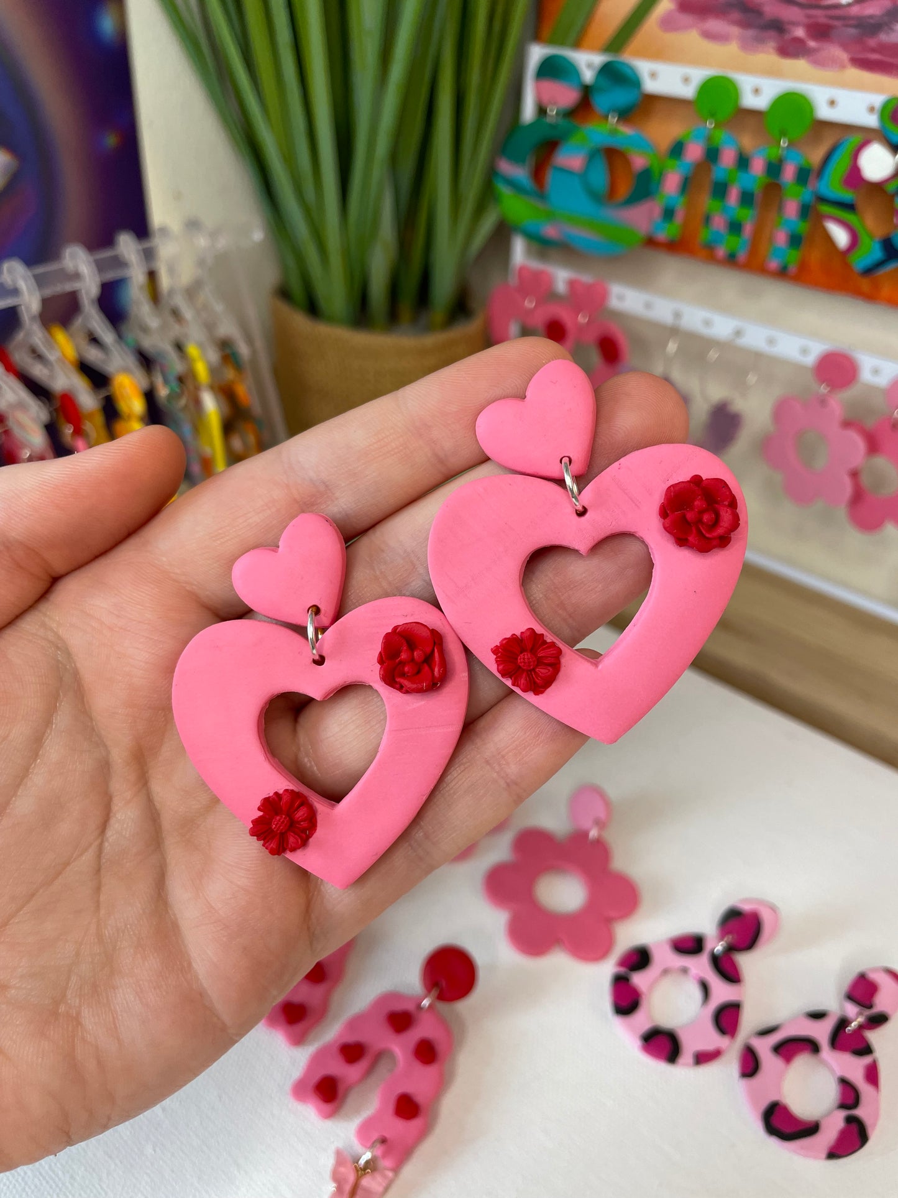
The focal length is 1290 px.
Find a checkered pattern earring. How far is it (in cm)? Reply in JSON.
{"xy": [753, 184], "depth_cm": 36.3}
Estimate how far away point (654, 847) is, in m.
0.341
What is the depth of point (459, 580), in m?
0.288
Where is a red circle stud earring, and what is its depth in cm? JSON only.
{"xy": [409, 1052], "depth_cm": 29.4}
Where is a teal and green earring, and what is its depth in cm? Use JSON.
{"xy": [698, 152], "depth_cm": 36.9}
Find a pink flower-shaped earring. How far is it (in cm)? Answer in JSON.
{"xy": [575, 861], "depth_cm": 33.4}
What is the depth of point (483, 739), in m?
0.298
